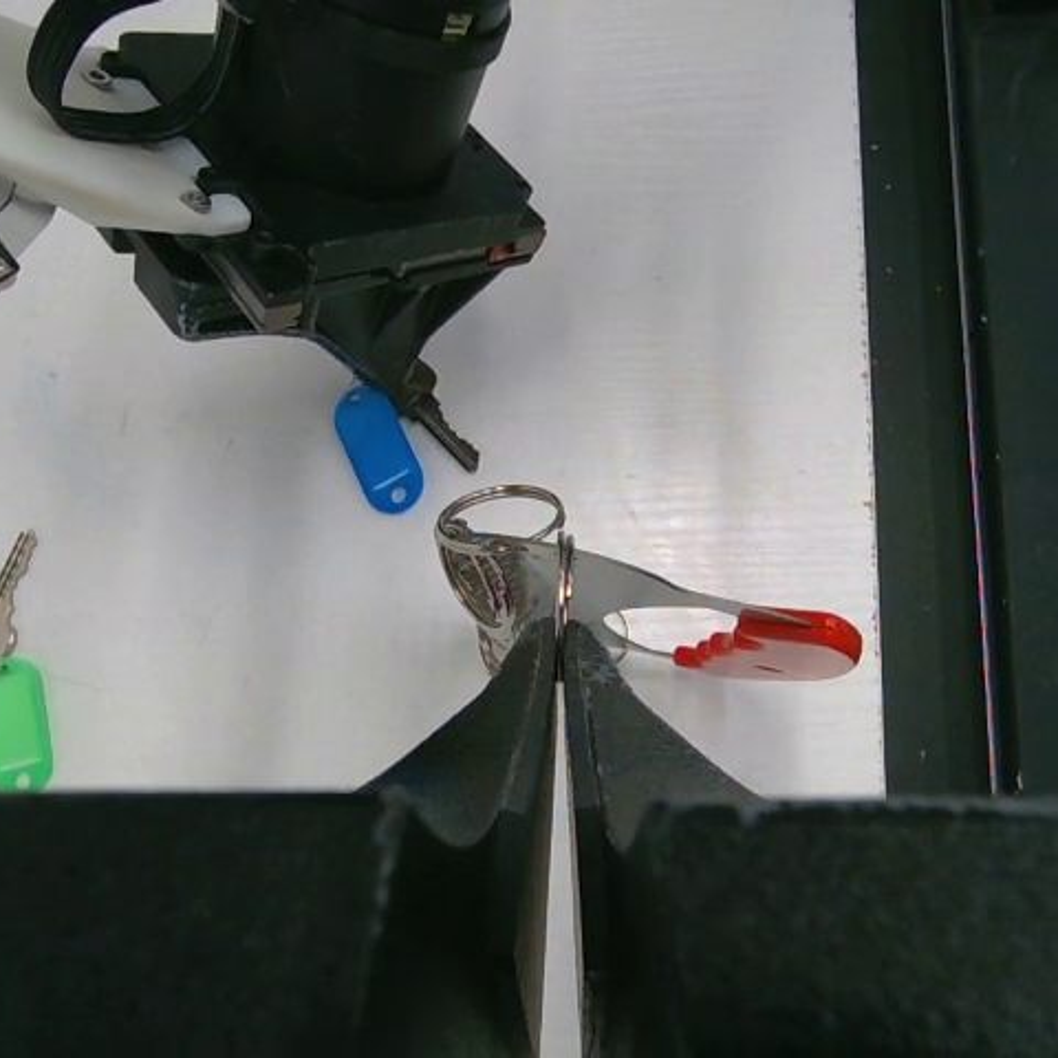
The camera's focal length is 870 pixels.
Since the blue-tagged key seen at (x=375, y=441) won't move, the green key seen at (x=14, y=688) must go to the right in the image to meet it.
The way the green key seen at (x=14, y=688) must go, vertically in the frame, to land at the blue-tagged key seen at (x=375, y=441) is up.
